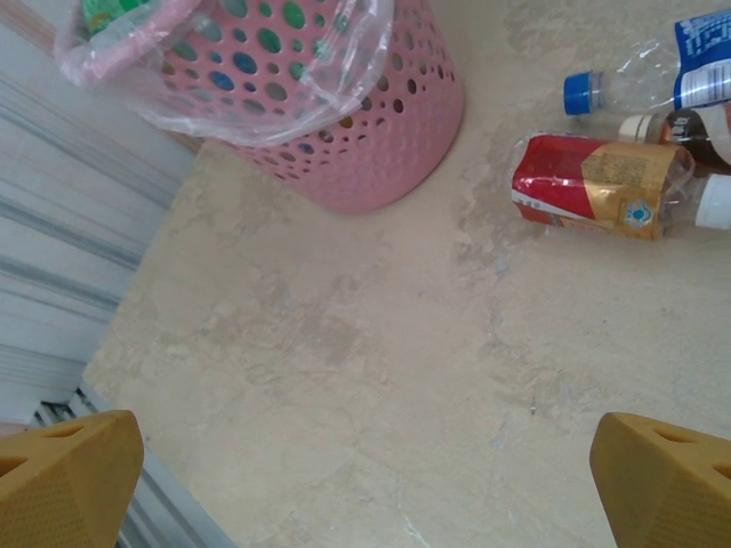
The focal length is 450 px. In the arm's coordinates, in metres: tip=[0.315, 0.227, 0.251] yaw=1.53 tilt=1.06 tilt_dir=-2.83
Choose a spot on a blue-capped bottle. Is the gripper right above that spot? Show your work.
Blue-capped bottle: at (674, 69)
Going straight down, the gripper lands at: (574, 486)
Offset right in the picture: about 0.121 m
Offset up in the picture: about 0.248 m
Picture right, in the arm's axes = (cos(yaw), sin(yaw)) = (cos(1.53), sin(1.53)) = (0.041, 0.999)
Picture up, in the arm's axes = (-sin(yaw), cos(yaw)) = (-0.999, 0.041)
Move = offset right * picture right + offset up * picture up = 0.121 * (0.041, 0.999) + 0.248 * (-0.999, 0.041) = (-0.243, 0.131) m
Goal = tip + move = (0.315, 0.227) + (-0.243, 0.131) = (0.072, 0.358) m
Length of the move = sqrt((-0.243)^2 + 0.131^2) = 0.276 m
Lined up (within 0.02 m)? 0.276 >= 0.02, so no
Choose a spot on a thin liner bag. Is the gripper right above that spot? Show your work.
Thin liner bag: at (286, 80)
Going straight down, the gripper lands at: (574, 486)
Offset right in the picture: about -0.092 m
Offset up in the picture: about 0.225 m
Picture right, in the arm's axes = (cos(yaw), sin(yaw)) = (cos(1.53), sin(1.53)) = (0.041, 0.999)
Picture up, in the arm's axes = (-sin(yaw), cos(yaw)) = (-0.999, 0.041)
Move = offset right * picture right + offset up * picture up = -0.092 * (0.041, 0.999) + 0.225 * (-0.999, 0.041) = (-0.229, -0.083) m
Goal = tip + move = (0.315, 0.227) + (-0.229, -0.083) = (0.086, 0.144) m
Length of the move = sqrt((-0.229)^2 + (-0.083)^2) = 0.244 m
Lined up (within 0.02 m)? 0.244 >= 0.02, so no
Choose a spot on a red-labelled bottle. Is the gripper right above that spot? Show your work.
Red-labelled bottle: at (594, 183)
Going straight down, the gripper lands at: (574, 486)
Offset right in the picture: about 0.055 m
Offset up in the picture: about 0.164 m
Picture right, in the arm's axes = (cos(yaw), sin(yaw)) = (cos(1.53), sin(1.53)) = (0.041, 0.999)
Picture up, in the arm's axes = (-sin(yaw), cos(yaw)) = (-0.999, 0.041)
Move = offset right * picture right + offset up * picture up = 0.055 * (0.041, 0.999) + 0.164 * (-0.999, 0.041) = (-0.162, 0.062) m
Goal = tip + move = (0.315, 0.227) + (-0.162, 0.062) = (0.153, 0.289) m
Length of the move = sqrt((-0.162)^2 + 0.062^2) = 0.173 m
Lined up (within 0.02 m)? 0.173 >= 0.02, so no
